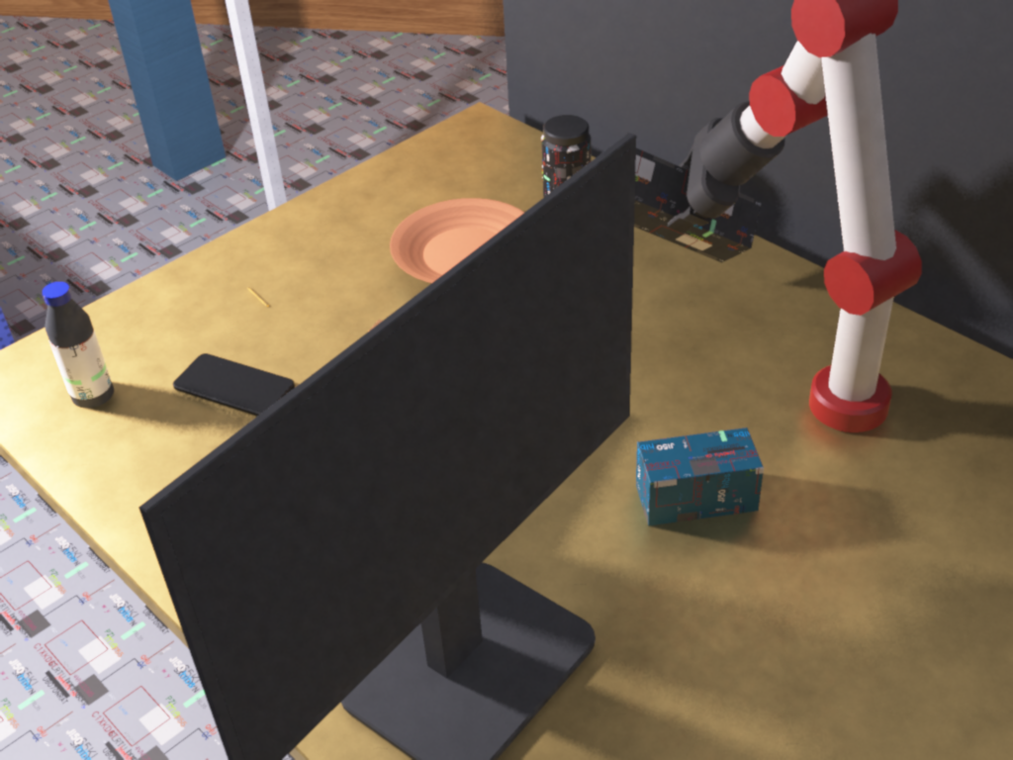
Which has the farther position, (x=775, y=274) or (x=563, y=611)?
(x=775, y=274)

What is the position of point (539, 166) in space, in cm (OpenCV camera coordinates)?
(5.0, -32.4, 191.9)

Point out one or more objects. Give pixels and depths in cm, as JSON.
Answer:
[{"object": "box", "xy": [698, 476], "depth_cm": 132.8}, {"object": "monitor", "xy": [413, 499], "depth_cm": 102.2}]

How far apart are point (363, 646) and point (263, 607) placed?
15.8cm

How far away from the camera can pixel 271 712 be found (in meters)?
0.978

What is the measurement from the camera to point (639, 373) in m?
1.555

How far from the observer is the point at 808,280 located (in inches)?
66.06

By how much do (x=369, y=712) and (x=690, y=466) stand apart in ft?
1.375

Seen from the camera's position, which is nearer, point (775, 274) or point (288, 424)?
point (288, 424)

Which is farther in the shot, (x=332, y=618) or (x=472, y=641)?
(x=472, y=641)

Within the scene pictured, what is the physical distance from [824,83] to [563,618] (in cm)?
61.4

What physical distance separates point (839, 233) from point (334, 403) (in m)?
1.060

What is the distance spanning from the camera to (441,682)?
122.0cm

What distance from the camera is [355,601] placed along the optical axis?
1.013 meters

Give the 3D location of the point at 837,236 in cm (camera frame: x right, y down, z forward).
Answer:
(45.9, -20.0, 175.2)

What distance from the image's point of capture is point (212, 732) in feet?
7.361

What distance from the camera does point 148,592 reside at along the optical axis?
4.376ft

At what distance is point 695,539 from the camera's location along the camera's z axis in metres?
1.352
